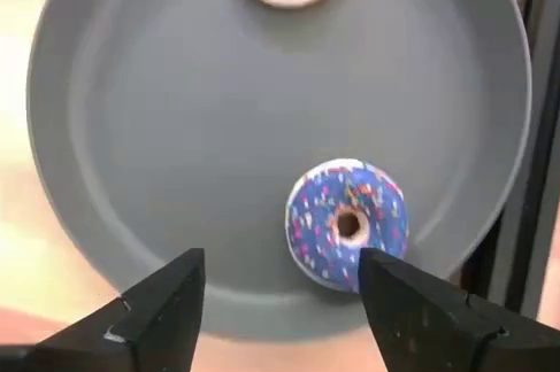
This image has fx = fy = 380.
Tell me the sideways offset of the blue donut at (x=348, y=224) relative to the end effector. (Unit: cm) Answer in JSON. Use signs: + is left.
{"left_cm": -2.7}
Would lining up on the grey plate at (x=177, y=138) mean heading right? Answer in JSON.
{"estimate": false}
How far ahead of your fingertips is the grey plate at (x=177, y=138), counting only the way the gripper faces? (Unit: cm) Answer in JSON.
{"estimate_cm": 6.9}
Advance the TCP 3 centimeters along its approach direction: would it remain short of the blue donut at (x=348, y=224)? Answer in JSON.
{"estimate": true}
